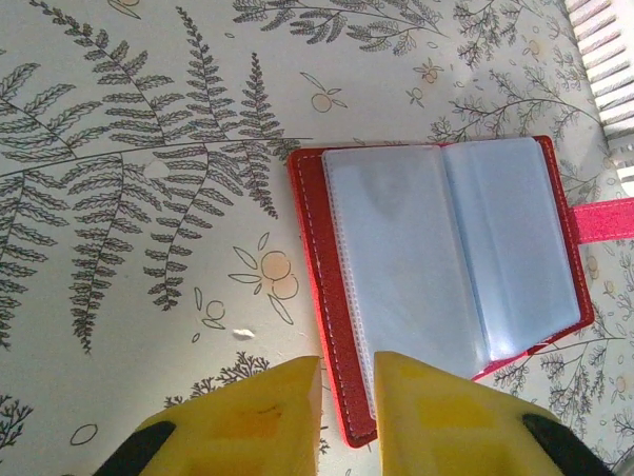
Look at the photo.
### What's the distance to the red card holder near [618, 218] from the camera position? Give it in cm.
Roughly 21.6 centimetres.

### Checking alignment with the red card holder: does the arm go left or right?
That's right.

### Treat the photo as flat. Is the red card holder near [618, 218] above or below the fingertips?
The red card holder near [618, 218] appears above the fingertips in the photo.

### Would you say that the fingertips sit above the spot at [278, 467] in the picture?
Yes.

